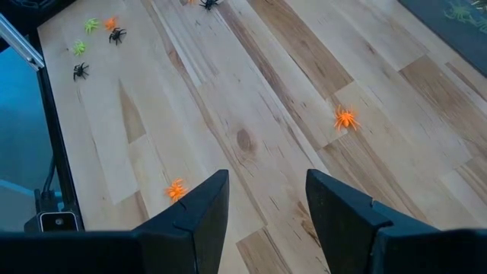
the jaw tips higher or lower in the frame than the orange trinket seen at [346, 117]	lower
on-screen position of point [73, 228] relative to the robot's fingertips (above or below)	below
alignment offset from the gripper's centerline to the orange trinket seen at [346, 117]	0.105m right, 0.025m down
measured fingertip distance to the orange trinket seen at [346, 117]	0.213m
